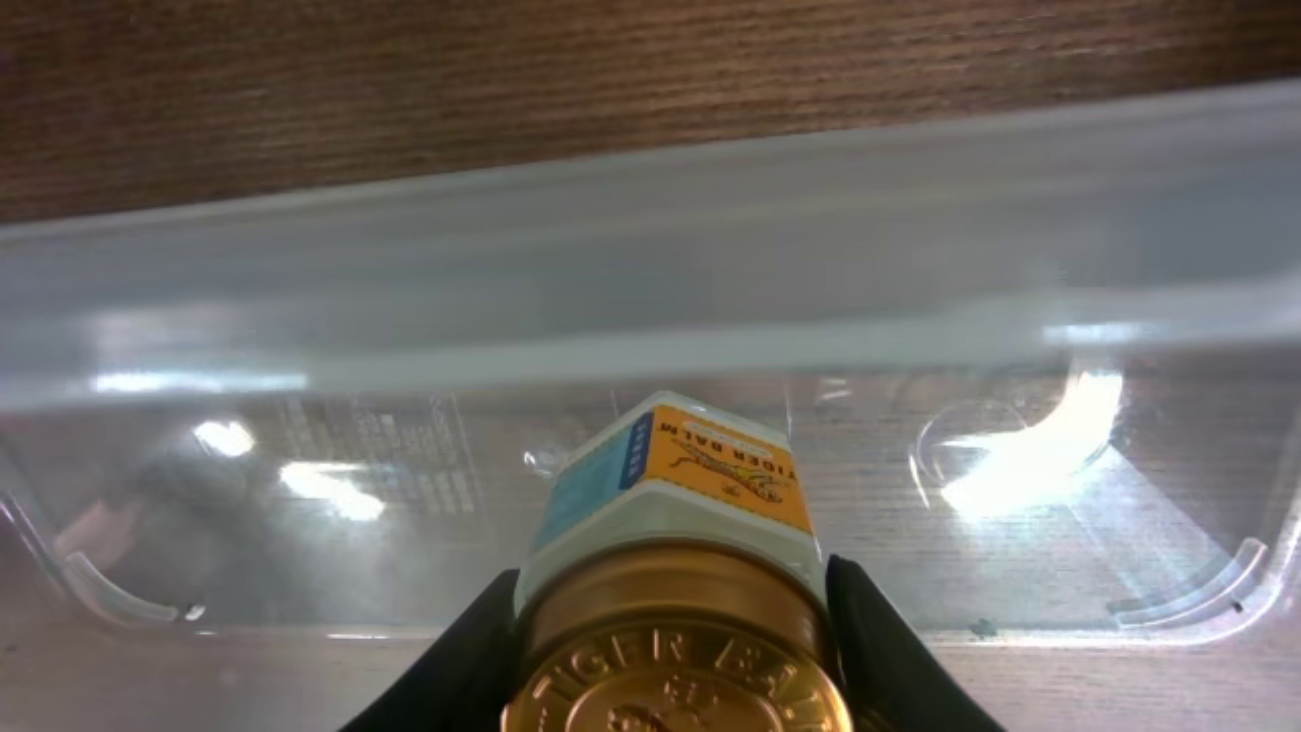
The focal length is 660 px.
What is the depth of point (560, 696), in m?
0.070
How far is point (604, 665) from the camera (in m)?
0.069
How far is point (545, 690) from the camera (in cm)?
7.0
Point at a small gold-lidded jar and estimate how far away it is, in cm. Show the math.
Position in the image: (679, 641)
Edge pixels: (529, 636), (826, 636)
Span in the image = 826 - 529 = 297 px
Actual span: about 3.3 cm
Depth = focal length * actual span / span in the image = 660 * 3.3 / 297 = 7.3 cm
